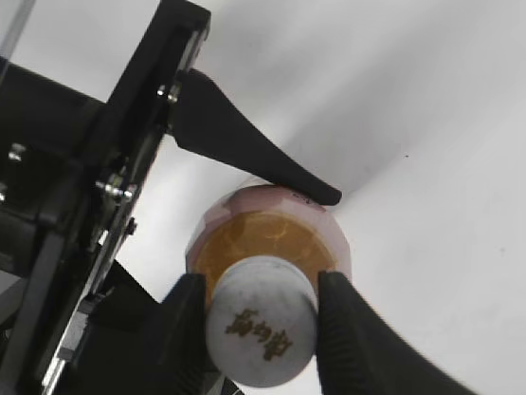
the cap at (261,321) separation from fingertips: 0.8 cm.
